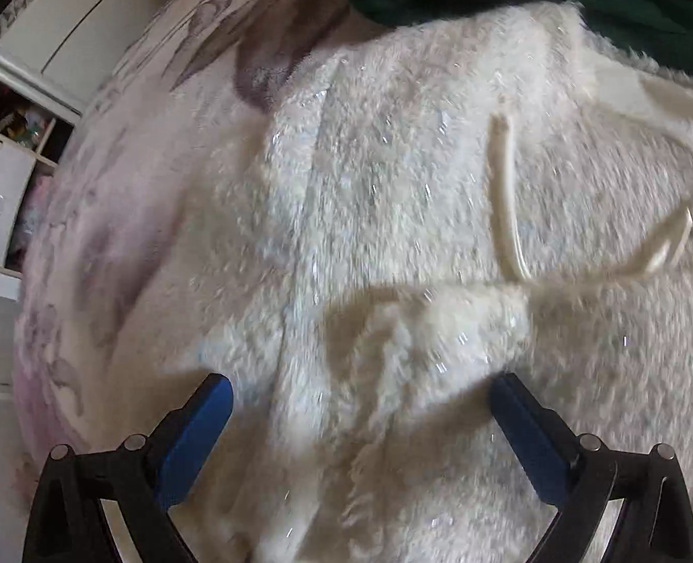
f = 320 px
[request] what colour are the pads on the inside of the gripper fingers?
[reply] the pads are dark blue.
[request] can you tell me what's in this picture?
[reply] a two-fingered gripper is over a fuzzy off-white garment lying on a pale blanket with a purple and grey floral pattern, with some shelves off to the left.
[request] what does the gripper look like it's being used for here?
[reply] it looks like it's handling a piece of clothing on a bed, maybe to fold or straighten it.
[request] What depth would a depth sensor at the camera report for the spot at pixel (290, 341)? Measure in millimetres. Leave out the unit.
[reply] 100
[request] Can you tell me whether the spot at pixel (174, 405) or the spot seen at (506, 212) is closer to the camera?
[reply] spot seen at (506, 212)
